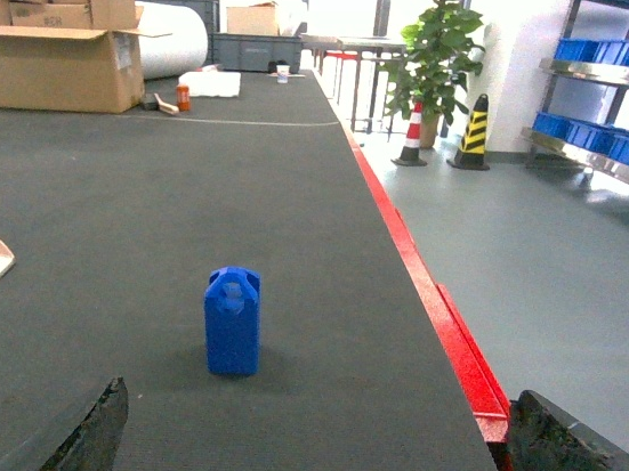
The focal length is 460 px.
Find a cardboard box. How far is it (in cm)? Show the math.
Location: (72, 16)
Edge pixels: (11, 14), (90, 17)
Size in pixels = sqrt((90 - 11)^2 + (17 - 14)^2) = 79 px
Actual size ≈ 24.9 cm
Depth = focal length * actual size / size in pixels = 460 * 24.9 / 79 = 145.0 cm
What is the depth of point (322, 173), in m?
0.993
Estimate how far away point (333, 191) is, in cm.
89.9
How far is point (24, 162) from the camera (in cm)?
98.8
